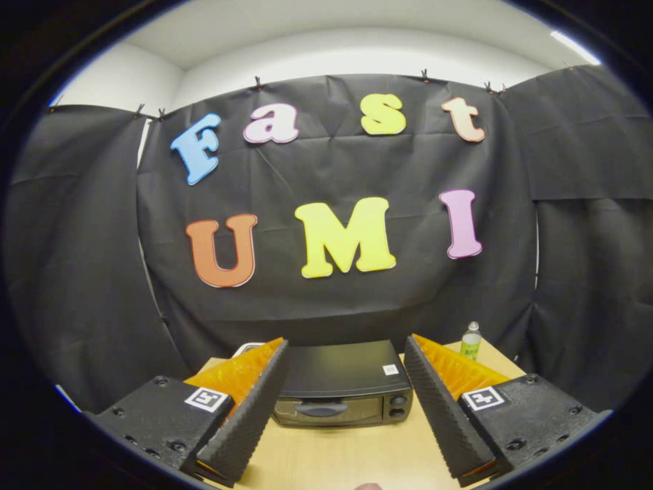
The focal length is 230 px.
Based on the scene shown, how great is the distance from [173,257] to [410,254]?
100.1 centimetres

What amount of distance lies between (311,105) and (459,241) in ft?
3.02

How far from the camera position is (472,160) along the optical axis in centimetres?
81.8

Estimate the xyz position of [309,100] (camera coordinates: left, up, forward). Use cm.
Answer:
(9.6, 74.1, 85.0)

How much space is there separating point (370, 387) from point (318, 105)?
115.1 cm

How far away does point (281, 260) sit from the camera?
0.86 meters

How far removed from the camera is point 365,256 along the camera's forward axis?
852 millimetres

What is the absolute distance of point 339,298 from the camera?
2.797 ft

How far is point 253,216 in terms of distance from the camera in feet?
2.83

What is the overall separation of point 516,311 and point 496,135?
1.01m

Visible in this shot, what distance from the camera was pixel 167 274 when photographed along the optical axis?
2.827 ft

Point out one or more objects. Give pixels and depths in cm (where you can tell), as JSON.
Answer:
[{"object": "pale cap", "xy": [473, 326], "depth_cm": 56.5}, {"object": "light wooden table", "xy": [343, 462]}]

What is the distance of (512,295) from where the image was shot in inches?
31.82

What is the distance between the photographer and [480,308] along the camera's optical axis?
0.83 metres

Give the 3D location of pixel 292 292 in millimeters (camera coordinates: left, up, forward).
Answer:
(132, -203, 858)
